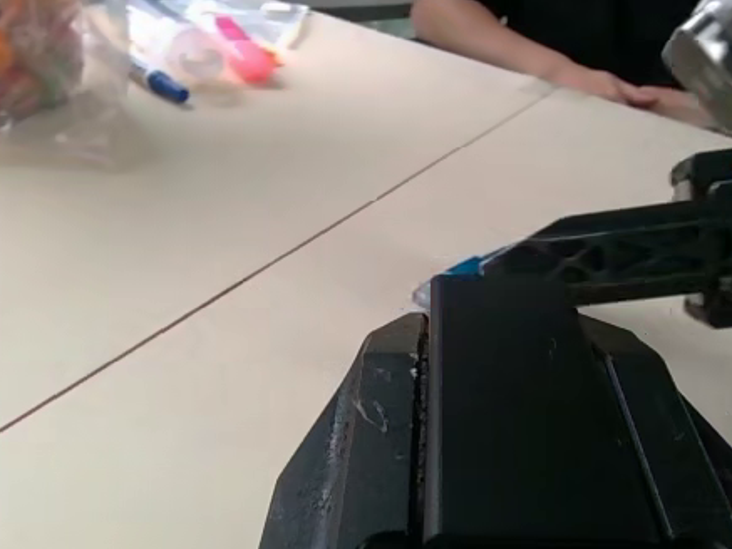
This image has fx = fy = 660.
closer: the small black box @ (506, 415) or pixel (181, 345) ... The small black box @ (506, 415)
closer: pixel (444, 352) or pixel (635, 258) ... Pixel (444, 352)
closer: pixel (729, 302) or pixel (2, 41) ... Pixel (729, 302)
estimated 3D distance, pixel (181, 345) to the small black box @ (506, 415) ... 196 mm
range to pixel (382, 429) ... 65 mm
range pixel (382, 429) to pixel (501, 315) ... 21 mm
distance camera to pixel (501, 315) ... 76 mm
